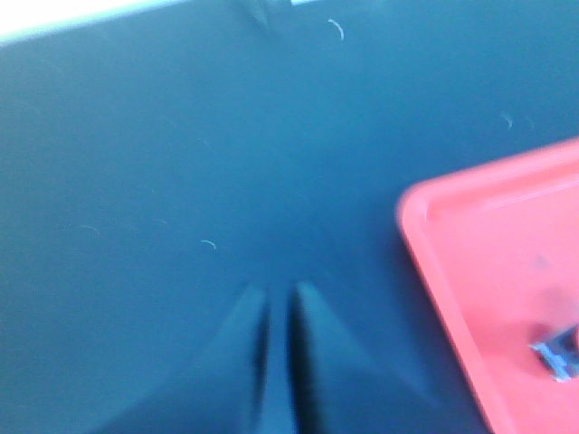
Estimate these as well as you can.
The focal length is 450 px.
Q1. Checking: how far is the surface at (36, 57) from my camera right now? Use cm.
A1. I'd say 58.8 cm.

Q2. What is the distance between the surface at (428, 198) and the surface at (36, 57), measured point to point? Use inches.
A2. Around 20.5 in.

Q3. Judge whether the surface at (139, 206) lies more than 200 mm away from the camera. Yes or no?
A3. yes

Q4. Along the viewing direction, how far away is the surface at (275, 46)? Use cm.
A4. I'd say 56.3 cm.

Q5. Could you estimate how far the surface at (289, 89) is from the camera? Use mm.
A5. I'd estimate 528 mm.

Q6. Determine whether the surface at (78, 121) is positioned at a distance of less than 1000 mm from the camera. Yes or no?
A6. yes

